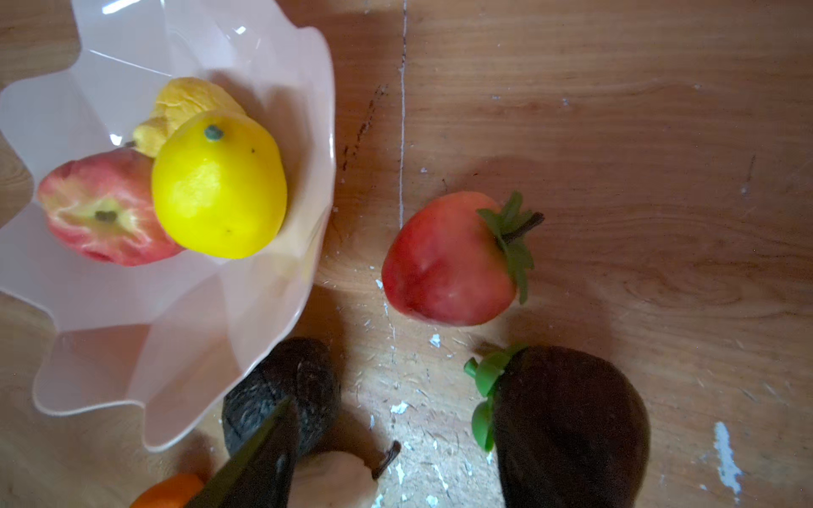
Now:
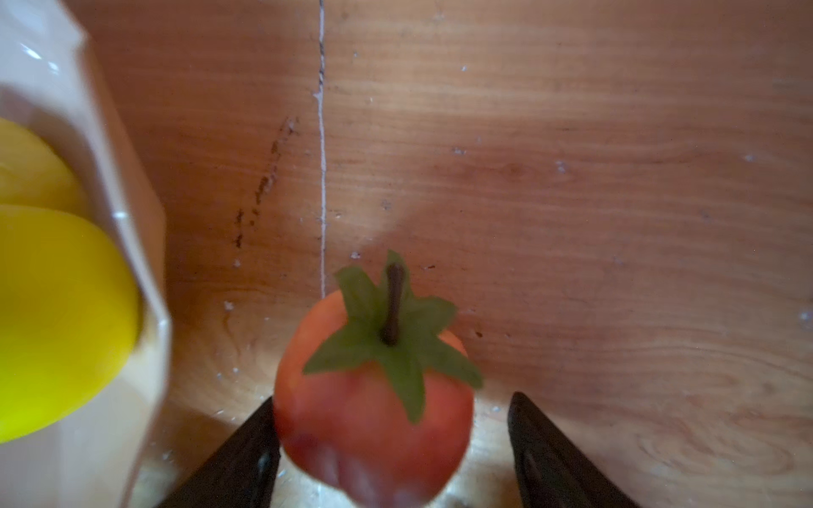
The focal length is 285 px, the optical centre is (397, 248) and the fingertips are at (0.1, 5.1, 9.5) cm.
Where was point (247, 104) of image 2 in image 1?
[354, 78]
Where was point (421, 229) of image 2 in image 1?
[468, 150]
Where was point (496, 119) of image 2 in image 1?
[520, 75]
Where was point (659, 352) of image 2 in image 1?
[638, 222]
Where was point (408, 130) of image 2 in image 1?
[461, 86]
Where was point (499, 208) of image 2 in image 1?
[522, 132]
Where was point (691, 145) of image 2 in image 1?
[656, 81]
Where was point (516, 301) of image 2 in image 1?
[535, 193]
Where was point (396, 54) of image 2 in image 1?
[454, 40]
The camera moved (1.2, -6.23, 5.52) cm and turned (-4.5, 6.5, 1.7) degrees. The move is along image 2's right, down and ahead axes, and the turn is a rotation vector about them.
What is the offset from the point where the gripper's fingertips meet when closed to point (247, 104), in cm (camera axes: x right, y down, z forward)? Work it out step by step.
Match in image 1: (354, 78)
Lens distortion: small
Corrected for the turn = (354, 78) rotated by (4.5, -6.5, -1.7) degrees = (311, 43)
Shift in x = 311 − 247 = 64 px
Pixels from centre = 311 − 397 = -86 px
Depth = (focal length × move right − pixels from centre × move ahead) ÷ shift = (285 × 1.2 − (-86) × 5.52) ÷ 64 = (342 − (-474.72)) ÷ 64 = 816.72 ÷ 64 = 12.8 cm
Right of the camera ≈ -6.7 cm
Down from the camera ≈ -6.0 cm
Offset = (right, down, depth) − fingertips = (-6.7, -6.0, 12.8) − (0.1, 5.1, 9.5) = (-6.8, -11.1, 3.3) cm
Between the fingers? no
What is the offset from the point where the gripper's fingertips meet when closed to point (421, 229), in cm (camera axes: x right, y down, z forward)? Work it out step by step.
Match in image 1: (468, 150)
Lens distortion: small
Corrected for the turn = (468, 150) rotated by (4.5, -6.5, -1.7) degrees = (433, 125)
Shift in y = 125 − 229 = -104 px
Pixels from centre = 125 − 248 = -123 px
Depth = (focal length × move down − pixels from centre × move ahead) ÷ shift = (285 × (-6.23) − (-123) × 5.52) ÷ (-104) = (-1775.55 − (-678.96)) ÷ (-104) = -1096.59 ÷ (-104) = 10.5 cm
Right of the camera = (x − centre x) × depth ÷ focal length = (421 − 397) × 10.5 ÷ 285 = 0.9 cm
Down from the camera = (y − centre y) × depth ÷ focal length = (229 − 248) × 10.5 ÷ 285 = -0.7 cm
Offset = (right, down, depth) − fingertips = (0.9, -0.7, 10.5) − (0.1, 5.1, 9.5) = (0.8, -5.8, 1.0) cm
Between the fingers? no
